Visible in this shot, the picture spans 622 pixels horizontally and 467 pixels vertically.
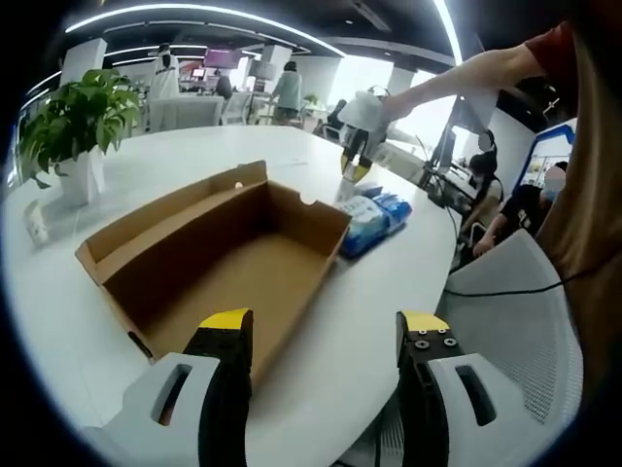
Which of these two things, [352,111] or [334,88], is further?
[334,88]

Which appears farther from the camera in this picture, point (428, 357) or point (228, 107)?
point (228, 107)

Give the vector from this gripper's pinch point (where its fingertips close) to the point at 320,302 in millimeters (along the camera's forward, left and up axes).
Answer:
(147, -3, -55)

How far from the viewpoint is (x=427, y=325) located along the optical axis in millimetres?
86

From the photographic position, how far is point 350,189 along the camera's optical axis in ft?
1.502

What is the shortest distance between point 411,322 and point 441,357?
3.2 cm

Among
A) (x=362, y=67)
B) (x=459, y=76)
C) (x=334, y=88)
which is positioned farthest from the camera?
(x=334, y=88)

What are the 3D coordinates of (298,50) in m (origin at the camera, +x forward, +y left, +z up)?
(4.778, 0.672, 5.601)

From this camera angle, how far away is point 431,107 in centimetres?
385.0

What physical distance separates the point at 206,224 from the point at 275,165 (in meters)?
0.441

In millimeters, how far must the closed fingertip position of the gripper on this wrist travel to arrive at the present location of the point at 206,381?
87

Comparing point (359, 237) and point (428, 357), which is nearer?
point (428, 357)

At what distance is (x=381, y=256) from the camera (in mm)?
392

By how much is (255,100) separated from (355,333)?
4.386 metres

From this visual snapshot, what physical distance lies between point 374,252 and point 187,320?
34.3cm

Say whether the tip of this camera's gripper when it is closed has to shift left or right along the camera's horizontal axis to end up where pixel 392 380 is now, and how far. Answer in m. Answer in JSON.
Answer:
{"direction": "right", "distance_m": 0.092}

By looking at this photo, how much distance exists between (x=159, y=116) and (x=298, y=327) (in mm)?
1193

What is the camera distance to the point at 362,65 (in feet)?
14.094

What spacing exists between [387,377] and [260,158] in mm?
685

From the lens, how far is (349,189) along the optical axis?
0.457 metres

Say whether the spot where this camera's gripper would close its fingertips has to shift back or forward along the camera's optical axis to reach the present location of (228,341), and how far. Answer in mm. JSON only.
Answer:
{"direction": "back", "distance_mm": 55}

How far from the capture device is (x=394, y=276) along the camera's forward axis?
353mm

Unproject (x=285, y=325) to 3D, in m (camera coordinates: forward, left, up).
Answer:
(0.225, 0.042, -0.120)

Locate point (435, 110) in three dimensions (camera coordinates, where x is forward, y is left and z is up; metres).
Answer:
(3.818, -2.795, 2.775)

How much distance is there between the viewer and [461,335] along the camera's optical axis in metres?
0.231

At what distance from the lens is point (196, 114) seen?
87.0 cm

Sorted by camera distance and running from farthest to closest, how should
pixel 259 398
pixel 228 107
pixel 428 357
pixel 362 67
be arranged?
pixel 362 67, pixel 228 107, pixel 259 398, pixel 428 357
